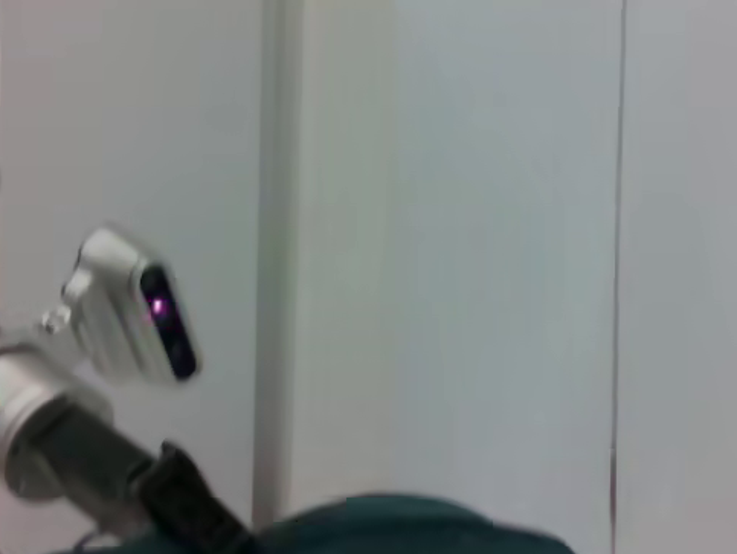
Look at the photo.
### Is the spot at (261,435) less than 2500 mm out from the lens? True or false?
true

### Looking at this photo, what's the depth of the spot at (394,478)? Answer in a sentence.
That's 903 mm.

### Looking at this photo, what's the depth of the spot at (489,174)? Tell me briefly.
About 765 mm from the camera.

